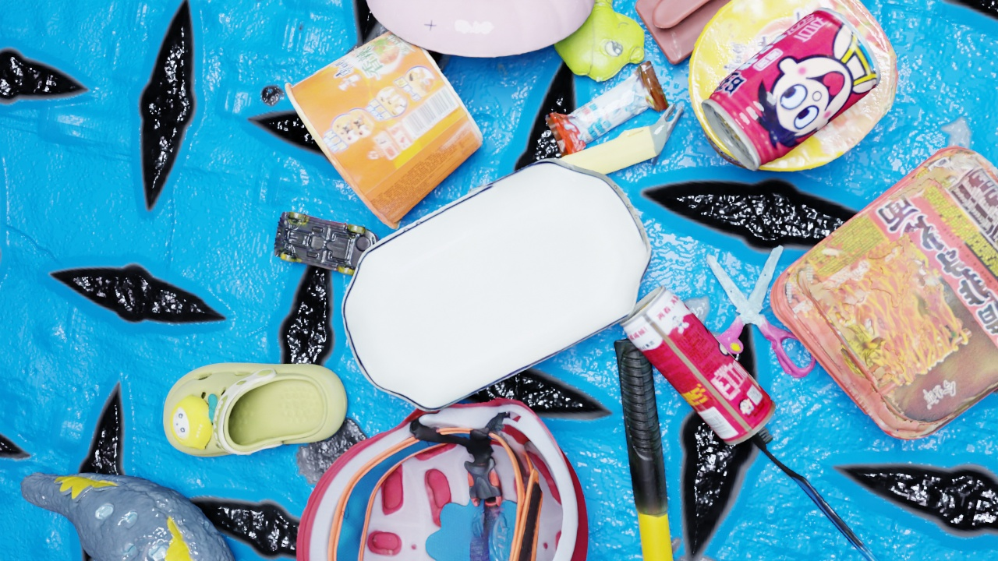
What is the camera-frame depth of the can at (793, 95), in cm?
47.7
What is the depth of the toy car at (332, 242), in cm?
68.4
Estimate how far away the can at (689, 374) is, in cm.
58.8
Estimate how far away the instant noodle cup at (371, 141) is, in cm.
61.5
